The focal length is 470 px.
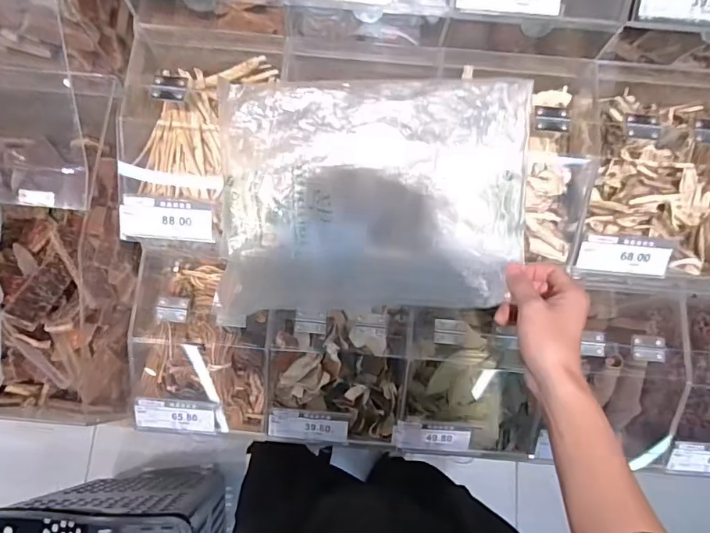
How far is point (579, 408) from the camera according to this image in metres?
0.406

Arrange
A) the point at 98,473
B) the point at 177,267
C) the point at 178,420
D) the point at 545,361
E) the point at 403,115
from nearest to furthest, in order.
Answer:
the point at 545,361
the point at 403,115
the point at 178,420
the point at 177,267
the point at 98,473

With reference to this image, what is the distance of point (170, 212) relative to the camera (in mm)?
509

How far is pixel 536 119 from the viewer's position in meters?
0.508

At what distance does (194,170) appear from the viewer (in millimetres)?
540

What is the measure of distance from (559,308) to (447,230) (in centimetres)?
13.3

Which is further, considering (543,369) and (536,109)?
(536,109)

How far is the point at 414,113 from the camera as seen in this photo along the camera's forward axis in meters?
0.488

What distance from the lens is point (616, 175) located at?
542mm

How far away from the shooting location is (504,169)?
1.627 feet

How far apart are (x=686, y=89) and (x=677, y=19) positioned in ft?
0.507

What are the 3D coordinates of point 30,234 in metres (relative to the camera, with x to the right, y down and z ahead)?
(-0.456, -0.045, 0.652)

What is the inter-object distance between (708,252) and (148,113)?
68.9 cm

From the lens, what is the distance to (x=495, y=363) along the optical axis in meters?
0.609

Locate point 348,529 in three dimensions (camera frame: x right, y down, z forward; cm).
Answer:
(-0.7, 26.5, 47.3)

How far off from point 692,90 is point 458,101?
0.312 metres

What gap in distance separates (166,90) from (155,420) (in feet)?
1.275

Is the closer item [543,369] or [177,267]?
[543,369]

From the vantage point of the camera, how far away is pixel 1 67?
0.528 meters

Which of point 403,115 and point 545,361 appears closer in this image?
point 545,361

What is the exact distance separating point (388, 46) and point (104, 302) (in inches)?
19.20

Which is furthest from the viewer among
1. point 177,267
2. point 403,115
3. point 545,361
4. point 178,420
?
point 177,267

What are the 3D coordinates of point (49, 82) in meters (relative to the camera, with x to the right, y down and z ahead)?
(-0.358, -0.215, 0.547)
